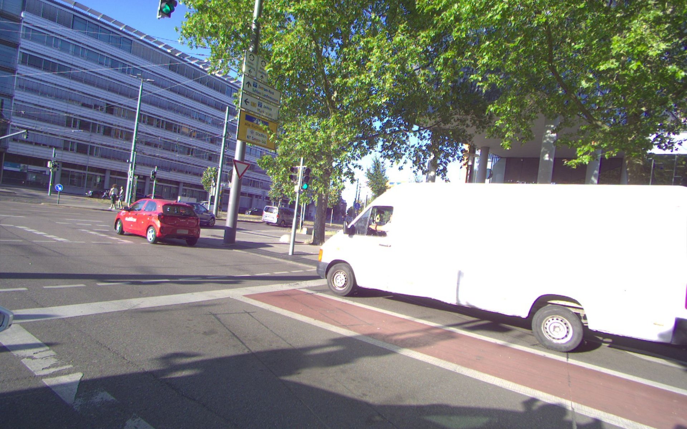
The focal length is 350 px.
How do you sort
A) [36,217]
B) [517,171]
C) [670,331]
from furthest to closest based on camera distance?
1. [517,171]
2. [36,217]
3. [670,331]

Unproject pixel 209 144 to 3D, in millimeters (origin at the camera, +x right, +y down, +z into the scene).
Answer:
(-26052, -14735, 67687)

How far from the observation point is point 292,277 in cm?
911

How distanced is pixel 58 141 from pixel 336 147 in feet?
172

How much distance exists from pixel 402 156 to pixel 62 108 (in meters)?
53.9

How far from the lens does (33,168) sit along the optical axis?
49.1m

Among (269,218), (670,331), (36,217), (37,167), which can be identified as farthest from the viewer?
(37,167)

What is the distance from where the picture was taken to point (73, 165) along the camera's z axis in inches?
2039

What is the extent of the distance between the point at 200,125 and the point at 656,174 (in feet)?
220

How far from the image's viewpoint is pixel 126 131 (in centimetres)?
5570

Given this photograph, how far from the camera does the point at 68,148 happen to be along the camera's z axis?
5027cm

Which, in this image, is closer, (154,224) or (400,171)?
(154,224)

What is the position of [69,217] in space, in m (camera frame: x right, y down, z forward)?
(-13.20, -0.29, 16.90)

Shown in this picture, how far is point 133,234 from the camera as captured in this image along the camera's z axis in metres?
12.6

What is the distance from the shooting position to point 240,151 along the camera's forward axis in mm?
74290

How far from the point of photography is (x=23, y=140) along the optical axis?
46.6m

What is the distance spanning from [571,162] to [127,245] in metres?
14.1

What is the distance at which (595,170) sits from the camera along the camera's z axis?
2706cm

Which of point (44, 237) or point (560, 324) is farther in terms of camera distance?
point (44, 237)

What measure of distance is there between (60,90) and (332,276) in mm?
59413

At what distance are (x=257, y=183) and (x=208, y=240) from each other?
66.1m

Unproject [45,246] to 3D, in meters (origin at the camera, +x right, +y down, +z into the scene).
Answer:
(-7.45, 0.53, 8.78)
